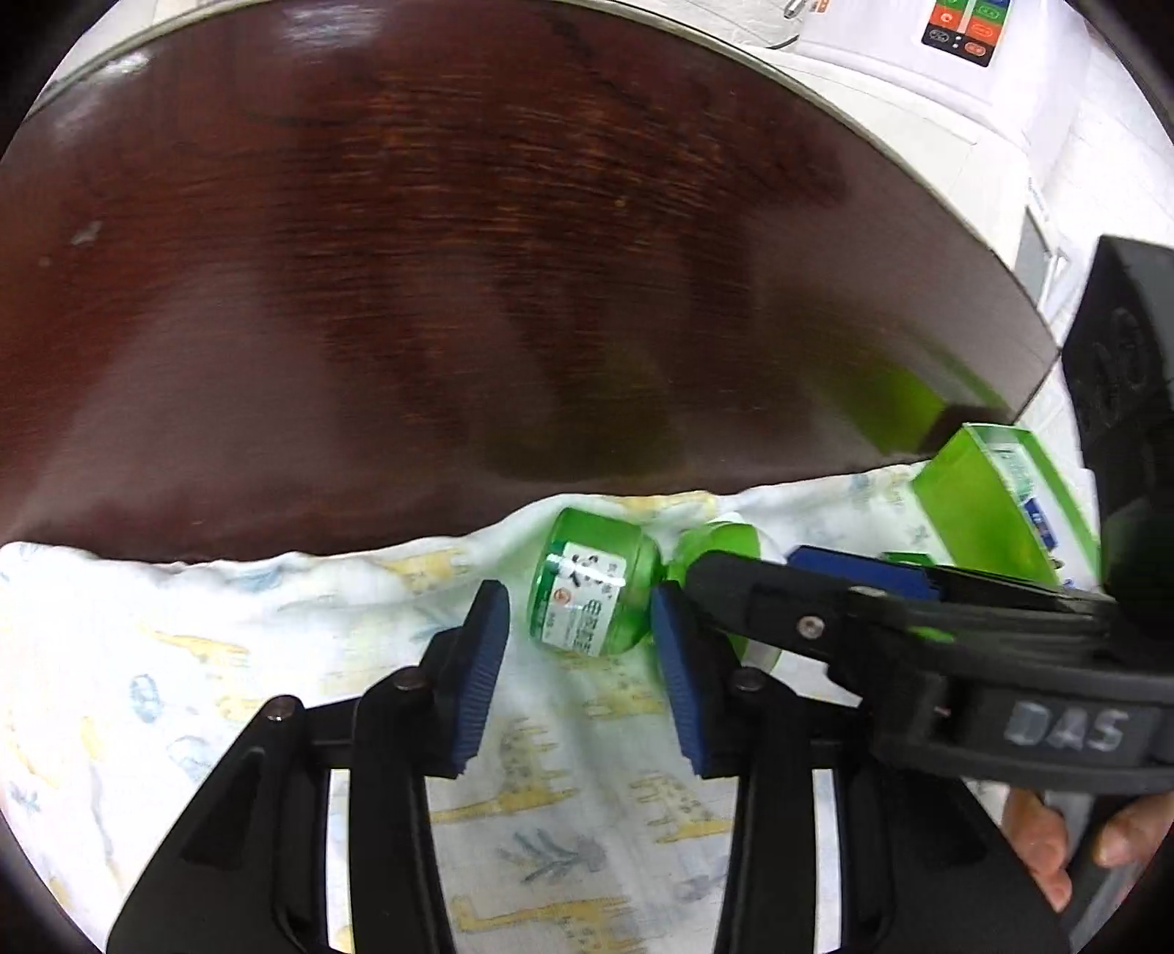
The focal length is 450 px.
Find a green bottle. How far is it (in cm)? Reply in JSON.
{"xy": [596, 574], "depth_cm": 11.9}
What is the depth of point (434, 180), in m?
0.063
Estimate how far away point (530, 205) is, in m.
0.073
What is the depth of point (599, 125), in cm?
6.3
